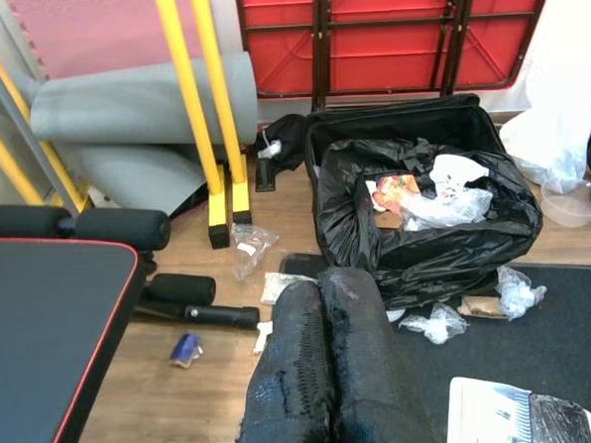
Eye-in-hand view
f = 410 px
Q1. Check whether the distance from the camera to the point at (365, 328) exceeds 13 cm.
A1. No

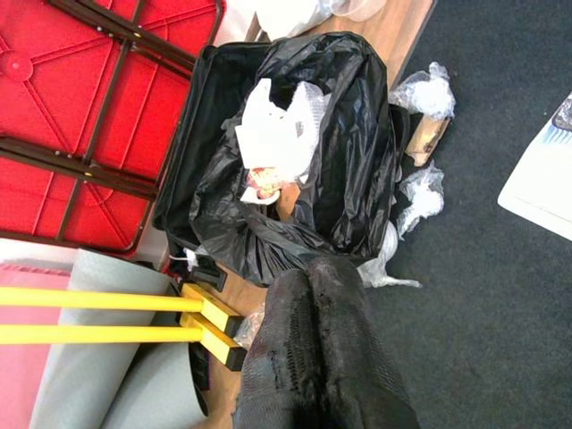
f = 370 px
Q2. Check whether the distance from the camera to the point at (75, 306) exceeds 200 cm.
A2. No

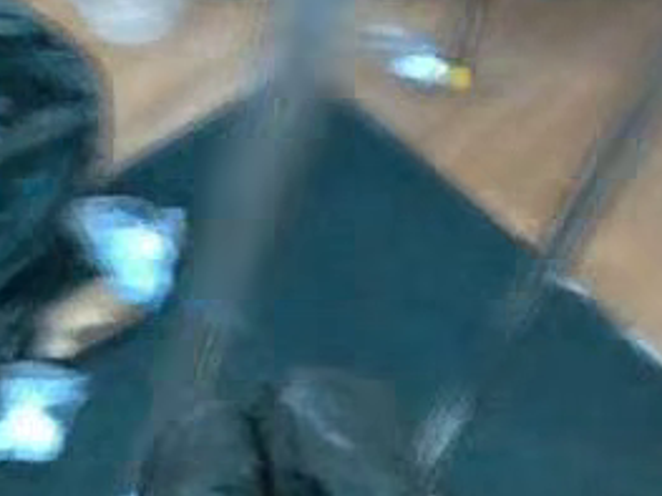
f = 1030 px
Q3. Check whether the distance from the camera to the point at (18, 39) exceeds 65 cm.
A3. Yes

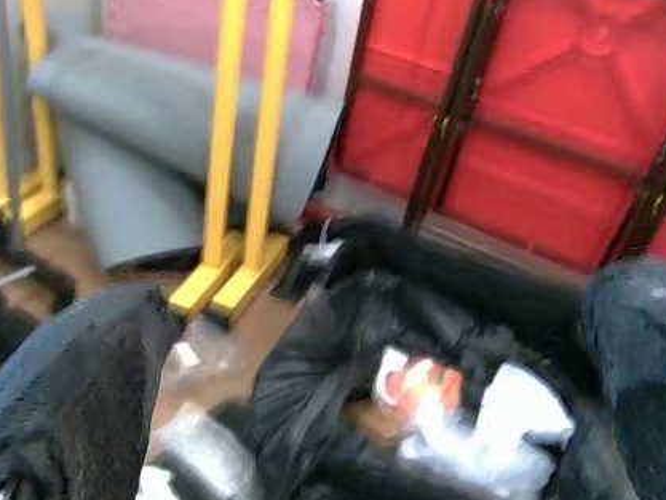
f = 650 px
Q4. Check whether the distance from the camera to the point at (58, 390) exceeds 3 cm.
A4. Yes

